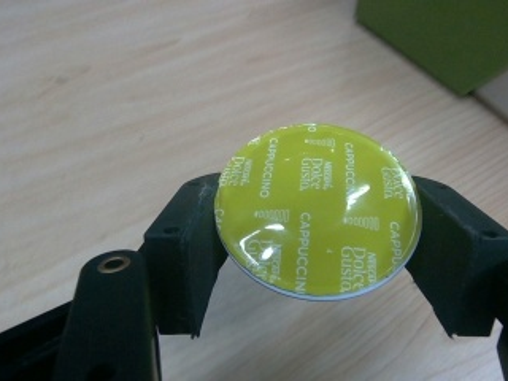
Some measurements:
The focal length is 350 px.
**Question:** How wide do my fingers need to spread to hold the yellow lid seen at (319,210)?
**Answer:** 5.4 centimeters

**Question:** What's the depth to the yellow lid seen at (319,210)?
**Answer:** 9.0 centimeters

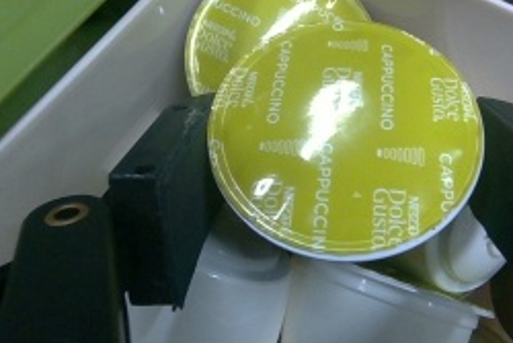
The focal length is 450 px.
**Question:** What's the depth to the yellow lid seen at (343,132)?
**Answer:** 7.5 centimeters

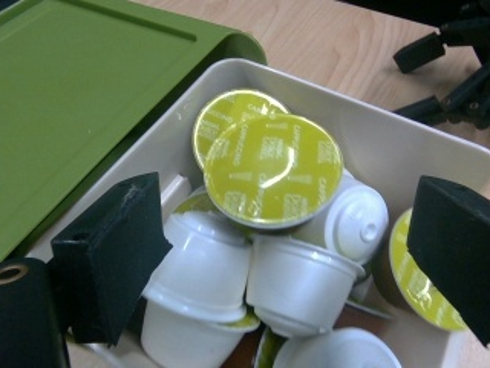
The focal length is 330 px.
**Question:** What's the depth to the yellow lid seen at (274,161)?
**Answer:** 12.7 centimeters

